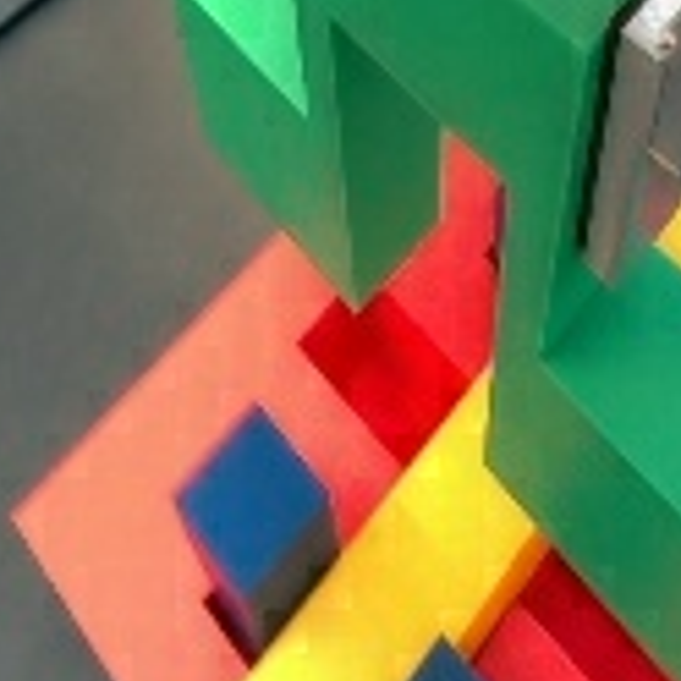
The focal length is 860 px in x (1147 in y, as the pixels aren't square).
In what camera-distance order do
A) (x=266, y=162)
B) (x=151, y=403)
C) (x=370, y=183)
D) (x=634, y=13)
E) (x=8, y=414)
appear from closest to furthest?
(x=634, y=13) < (x=370, y=183) < (x=266, y=162) < (x=151, y=403) < (x=8, y=414)

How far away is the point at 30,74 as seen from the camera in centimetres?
45.5

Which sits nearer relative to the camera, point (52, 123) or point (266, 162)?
point (266, 162)

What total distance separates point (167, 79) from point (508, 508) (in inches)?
10.82

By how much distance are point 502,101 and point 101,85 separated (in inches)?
14.43

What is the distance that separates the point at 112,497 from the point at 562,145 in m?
0.22

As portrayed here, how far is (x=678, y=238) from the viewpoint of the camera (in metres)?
0.28

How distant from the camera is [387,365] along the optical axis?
334 millimetres

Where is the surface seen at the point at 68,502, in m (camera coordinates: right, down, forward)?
(-0.089, 0.040, 0.297)

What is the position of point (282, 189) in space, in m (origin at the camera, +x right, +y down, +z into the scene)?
(-0.014, -0.028, 0.209)

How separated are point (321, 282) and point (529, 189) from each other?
0.657 ft

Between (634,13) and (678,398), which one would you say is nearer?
(634,13)

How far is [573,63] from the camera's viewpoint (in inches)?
4.06

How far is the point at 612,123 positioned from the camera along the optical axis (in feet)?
0.36

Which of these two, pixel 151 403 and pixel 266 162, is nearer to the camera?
pixel 266 162

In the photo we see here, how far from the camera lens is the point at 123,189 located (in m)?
0.42

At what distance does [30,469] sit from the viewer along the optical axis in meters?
0.36

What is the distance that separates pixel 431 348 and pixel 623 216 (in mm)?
211

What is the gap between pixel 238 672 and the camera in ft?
0.88

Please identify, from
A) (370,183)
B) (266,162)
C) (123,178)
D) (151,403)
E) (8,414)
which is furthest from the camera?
(123,178)

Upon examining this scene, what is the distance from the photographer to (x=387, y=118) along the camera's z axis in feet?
0.58

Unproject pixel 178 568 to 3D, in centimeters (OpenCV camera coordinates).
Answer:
(-5.1, 5.4, 28.4)

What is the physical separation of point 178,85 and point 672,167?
36.5cm
